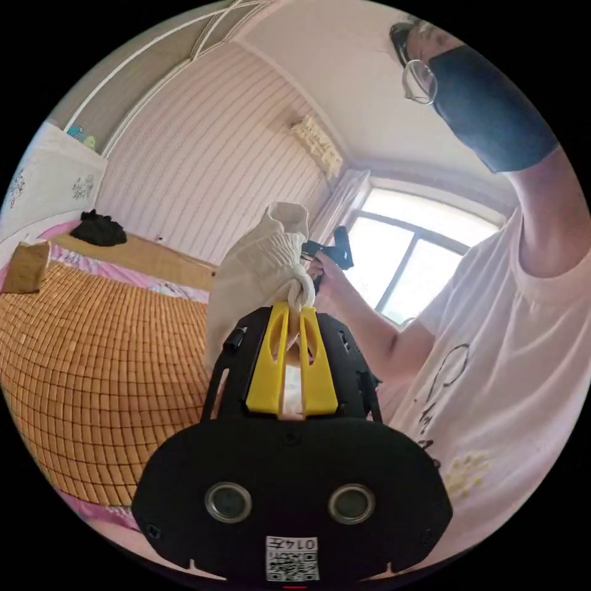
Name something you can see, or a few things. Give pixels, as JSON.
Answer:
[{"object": "bed", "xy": [92, 369]}]

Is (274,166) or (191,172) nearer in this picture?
(191,172)

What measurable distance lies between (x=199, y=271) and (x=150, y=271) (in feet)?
1.867

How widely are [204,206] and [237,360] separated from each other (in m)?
2.162

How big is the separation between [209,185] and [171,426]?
213.9 cm

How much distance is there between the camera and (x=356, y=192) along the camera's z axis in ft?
7.623

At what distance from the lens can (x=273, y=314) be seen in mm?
106

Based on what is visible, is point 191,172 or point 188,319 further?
point 191,172

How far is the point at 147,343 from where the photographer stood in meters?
0.437

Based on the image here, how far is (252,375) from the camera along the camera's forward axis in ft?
0.234

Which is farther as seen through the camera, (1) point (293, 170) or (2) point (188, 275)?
(1) point (293, 170)

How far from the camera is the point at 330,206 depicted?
2448 mm

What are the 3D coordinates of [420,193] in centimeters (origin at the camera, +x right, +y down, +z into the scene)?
(190.7, -167.3, 197.8)

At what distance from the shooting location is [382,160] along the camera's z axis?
207.8cm

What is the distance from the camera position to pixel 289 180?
2.053m

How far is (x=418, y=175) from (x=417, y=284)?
67.91 inches

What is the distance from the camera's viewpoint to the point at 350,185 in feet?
7.621

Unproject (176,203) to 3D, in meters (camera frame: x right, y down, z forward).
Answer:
(-1.302, -1.051, 1.413)
